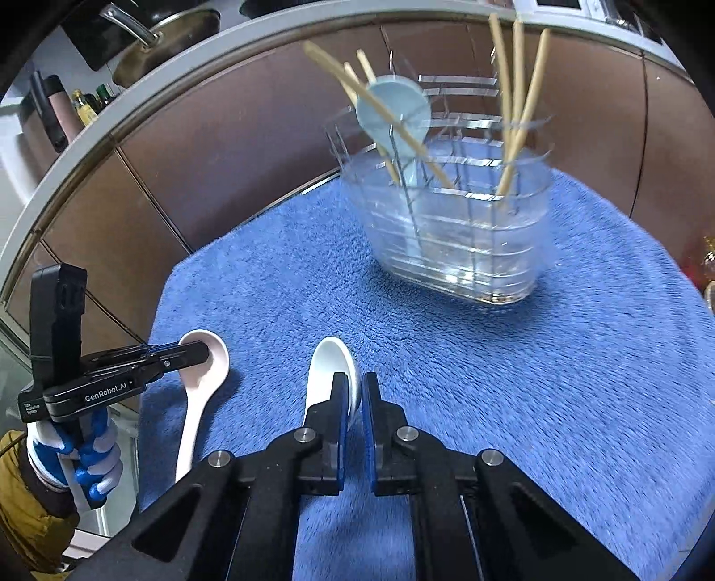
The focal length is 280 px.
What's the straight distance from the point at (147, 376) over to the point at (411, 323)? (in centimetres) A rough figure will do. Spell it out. nineteen centimetres
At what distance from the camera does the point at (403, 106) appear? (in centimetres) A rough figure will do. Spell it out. thirteen centimetres
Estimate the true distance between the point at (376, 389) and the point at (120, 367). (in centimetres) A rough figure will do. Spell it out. seventeen centimetres
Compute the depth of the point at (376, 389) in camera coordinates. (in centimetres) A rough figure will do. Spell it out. ten centimetres
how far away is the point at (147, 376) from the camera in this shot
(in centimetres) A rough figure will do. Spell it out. fourteen centimetres
